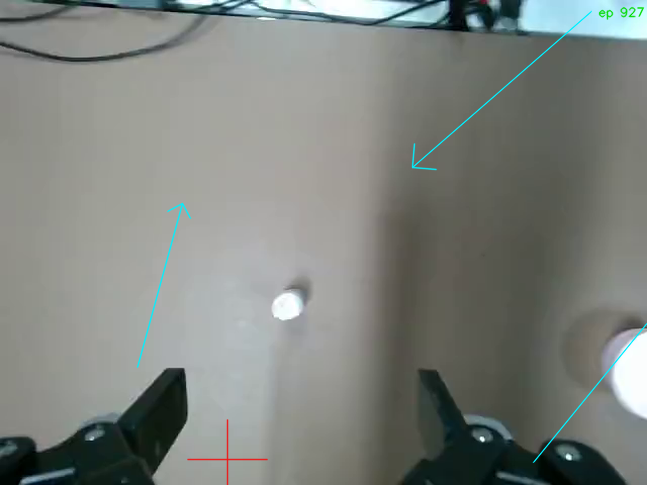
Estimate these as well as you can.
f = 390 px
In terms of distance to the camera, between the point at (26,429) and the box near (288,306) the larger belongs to the point at (26,429).
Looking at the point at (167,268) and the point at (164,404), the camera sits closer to the point at (164,404).
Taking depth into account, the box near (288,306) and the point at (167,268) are 0.191 meters apart.
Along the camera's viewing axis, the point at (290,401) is 0.562 meters out.
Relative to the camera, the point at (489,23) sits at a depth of 0.519 meters.
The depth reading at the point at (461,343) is 0.549 meters.
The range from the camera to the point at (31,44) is 0.538 meters.
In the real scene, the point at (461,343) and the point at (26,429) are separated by 0.646 meters, point to point.
